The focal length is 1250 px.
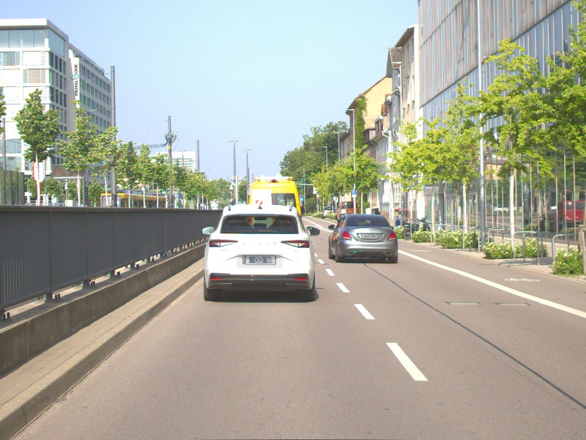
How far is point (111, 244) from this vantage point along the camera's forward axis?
666 inches

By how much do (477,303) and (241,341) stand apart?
7468mm

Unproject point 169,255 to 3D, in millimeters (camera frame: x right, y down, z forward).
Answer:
(-2541, 718, 25889)

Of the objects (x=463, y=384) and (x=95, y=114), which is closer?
(x=463, y=384)

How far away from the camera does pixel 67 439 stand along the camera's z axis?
329 inches

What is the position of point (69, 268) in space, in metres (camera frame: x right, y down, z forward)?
(-2.44, 0.53, 13.70)

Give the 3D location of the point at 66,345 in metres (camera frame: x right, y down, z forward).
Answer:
(-2.24, 1.24, 12.46)

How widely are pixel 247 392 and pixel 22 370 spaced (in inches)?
73.7

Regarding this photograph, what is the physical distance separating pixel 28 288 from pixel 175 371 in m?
1.57

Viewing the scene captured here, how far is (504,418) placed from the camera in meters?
9.36

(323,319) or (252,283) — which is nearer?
(323,319)

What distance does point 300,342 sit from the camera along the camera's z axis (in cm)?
1439

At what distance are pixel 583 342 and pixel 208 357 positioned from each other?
4668 mm

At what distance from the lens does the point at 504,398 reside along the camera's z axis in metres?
10.4

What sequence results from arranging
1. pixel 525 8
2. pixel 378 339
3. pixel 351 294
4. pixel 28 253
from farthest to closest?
pixel 525 8
pixel 351 294
pixel 378 339
pixel 28 253

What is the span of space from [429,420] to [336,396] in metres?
1.19

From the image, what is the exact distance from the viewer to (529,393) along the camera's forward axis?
419 inches

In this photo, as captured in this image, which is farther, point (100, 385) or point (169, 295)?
point (169, 295)

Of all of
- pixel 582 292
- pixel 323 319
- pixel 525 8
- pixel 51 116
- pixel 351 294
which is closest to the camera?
pixel 323 319

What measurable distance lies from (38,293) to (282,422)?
399 cm

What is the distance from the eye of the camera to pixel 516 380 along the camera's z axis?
11.4 metres

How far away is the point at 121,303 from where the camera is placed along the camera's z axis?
53.9 ft

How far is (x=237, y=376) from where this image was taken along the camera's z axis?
454 inches
